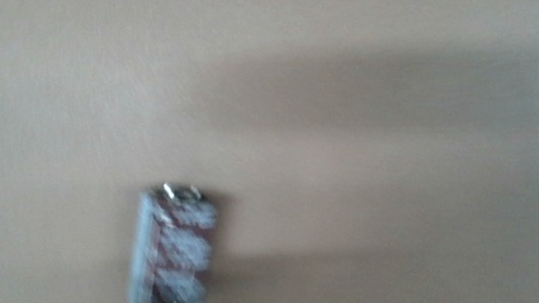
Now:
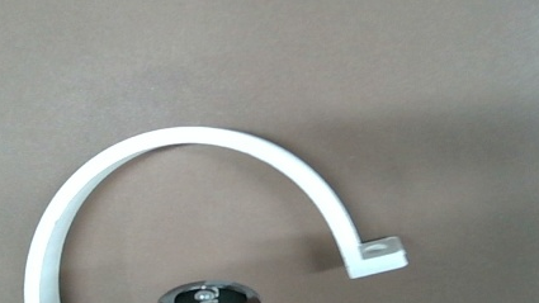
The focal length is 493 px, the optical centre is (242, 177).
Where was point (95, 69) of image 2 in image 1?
out of view
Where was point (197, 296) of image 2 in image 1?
out of view
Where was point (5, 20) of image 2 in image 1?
out of view
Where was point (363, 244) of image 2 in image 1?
out of view
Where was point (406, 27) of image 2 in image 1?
out of view
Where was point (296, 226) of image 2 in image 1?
out of view
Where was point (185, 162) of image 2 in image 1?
out of view
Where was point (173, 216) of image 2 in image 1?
out of view
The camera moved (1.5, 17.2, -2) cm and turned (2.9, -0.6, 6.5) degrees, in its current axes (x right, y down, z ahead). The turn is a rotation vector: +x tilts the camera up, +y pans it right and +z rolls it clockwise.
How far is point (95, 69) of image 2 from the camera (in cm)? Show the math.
Same point in image 1: out of view, so can't triangulate
Depth ≈ 24.1 cm
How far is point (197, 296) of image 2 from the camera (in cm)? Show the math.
Same point in image 1: out of view, so can't triangulate
Depth ≈ 14.3 cm
